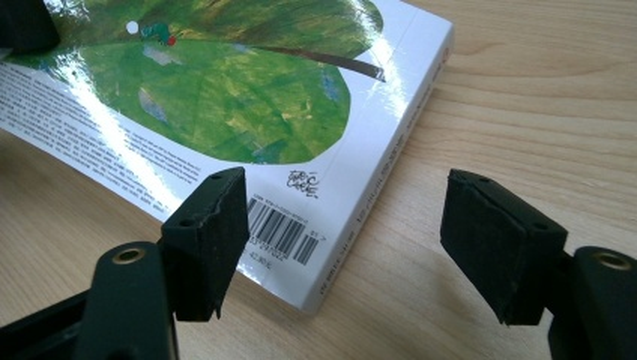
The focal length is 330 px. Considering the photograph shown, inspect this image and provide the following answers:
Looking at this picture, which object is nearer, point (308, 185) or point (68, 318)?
point (68, 318)

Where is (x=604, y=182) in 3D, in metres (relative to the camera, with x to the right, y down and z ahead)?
(0.104, 0.001, 0.118)

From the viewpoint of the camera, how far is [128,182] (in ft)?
0.404

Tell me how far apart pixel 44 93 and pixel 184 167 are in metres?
0.087

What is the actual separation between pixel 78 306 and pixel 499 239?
0.277 ft

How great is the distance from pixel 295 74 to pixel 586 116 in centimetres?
12.1

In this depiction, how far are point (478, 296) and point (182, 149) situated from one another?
118 millimetres

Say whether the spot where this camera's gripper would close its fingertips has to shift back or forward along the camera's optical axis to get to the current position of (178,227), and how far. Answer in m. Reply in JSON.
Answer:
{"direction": "back", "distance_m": 0.047}

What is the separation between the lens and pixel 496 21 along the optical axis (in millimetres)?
177

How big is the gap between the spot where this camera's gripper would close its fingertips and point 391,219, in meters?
0.028

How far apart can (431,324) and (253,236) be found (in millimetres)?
65

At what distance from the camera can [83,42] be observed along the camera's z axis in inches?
6.04

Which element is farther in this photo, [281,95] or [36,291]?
[36,291]

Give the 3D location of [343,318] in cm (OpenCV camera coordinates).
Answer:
(0.9, 4.8, 11.3)

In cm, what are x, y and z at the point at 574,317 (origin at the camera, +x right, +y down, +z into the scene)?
(4.5, 2.4, 5.7)

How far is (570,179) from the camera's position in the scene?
121mm

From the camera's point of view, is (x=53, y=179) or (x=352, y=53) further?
(x=53, y=179)

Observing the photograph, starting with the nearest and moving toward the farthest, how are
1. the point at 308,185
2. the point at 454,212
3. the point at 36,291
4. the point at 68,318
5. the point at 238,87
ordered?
the point at 68,318, the point at 454,212, the point at 308,185, the point at 238,87, the point at 36,291

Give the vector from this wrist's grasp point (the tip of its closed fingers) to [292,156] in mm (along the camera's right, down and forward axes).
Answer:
(-18, -15, 1)

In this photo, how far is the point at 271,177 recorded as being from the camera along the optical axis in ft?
0.364

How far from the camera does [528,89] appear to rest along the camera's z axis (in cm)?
14.7

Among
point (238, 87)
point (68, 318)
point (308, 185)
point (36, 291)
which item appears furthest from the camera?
point (36, 291)

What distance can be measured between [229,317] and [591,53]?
0.197m

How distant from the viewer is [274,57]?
0.131 meters

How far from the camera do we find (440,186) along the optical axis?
13.2 centimetres

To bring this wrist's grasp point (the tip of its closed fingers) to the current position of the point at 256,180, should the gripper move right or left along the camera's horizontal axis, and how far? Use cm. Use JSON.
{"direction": "left", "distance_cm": 3.0}

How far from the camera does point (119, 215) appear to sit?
164 millimetres
